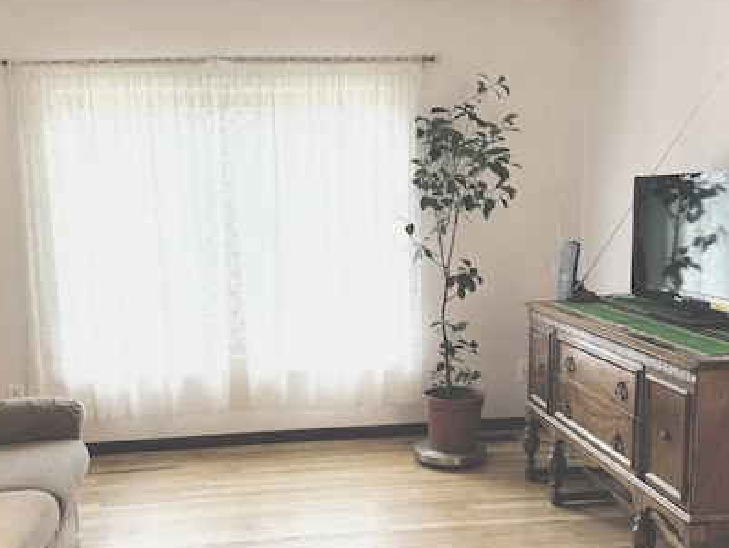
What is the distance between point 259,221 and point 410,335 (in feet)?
3.47

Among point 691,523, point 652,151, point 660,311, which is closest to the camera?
point 691,523

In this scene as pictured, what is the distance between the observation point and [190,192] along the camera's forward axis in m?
4.59

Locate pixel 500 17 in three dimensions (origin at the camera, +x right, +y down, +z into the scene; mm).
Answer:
(743, -1401, 4864)

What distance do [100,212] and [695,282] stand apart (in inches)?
116

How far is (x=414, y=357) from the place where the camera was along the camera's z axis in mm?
4874

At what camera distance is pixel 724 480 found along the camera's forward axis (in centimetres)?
262

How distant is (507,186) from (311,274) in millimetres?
1175

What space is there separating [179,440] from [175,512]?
997 millimetres

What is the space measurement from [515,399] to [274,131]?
210 cm

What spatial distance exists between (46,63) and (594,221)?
3.06 meters

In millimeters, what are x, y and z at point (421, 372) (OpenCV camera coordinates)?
(326, 567, 4911)

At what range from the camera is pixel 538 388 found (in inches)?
156

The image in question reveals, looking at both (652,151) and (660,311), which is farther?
(652,151)

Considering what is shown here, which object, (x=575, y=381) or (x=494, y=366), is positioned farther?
(x=494, y=366)

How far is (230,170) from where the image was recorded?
4.62 metres

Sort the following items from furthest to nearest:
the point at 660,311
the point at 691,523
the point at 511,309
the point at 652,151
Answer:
the point at 511,309
the point at 652,151
the point at 660,311
the point at 691,523

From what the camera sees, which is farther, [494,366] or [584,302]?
[494,366]

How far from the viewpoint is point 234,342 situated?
470 centimetres

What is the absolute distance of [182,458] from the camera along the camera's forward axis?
4.63m

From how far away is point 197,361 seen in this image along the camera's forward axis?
15.4ft

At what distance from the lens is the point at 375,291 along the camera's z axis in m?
4.79

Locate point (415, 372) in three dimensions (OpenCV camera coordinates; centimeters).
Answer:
(29, 57, 489)
